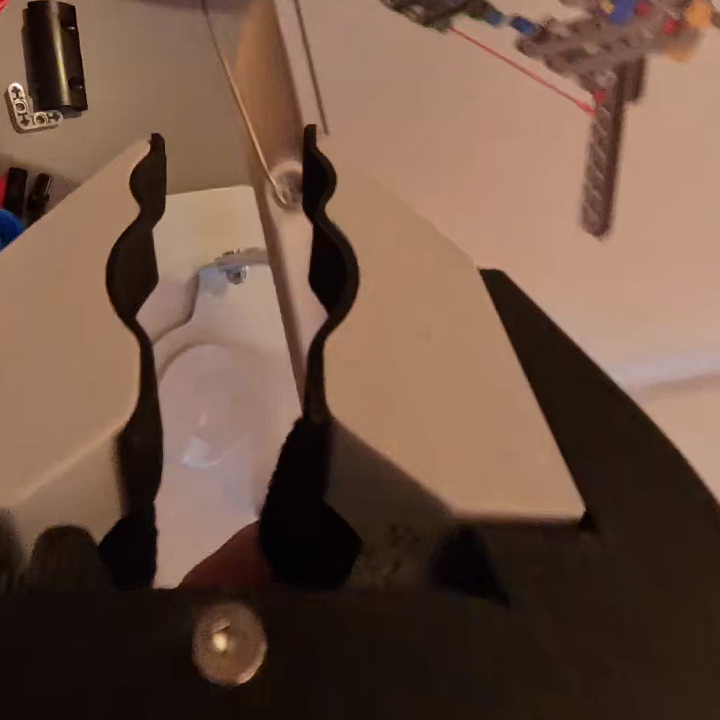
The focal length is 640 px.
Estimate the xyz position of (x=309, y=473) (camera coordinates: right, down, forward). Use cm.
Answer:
(-1.9, 3.6, 23.1)

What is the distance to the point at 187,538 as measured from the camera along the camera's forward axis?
1.149 ft

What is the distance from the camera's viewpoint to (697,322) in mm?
168

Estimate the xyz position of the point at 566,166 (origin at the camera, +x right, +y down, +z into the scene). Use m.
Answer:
(0.050, -0.049, 0.163)

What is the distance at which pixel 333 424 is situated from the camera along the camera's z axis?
0.249 ft

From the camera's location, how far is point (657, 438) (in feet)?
0.267

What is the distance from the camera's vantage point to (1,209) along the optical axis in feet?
0.811

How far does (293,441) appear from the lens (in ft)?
0.834

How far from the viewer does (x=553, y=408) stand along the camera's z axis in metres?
0.082

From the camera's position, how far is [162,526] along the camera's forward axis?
34.0 centimetres

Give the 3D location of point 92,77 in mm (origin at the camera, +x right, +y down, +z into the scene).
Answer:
(-142, -148, 298)

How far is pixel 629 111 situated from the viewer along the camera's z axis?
160 mm
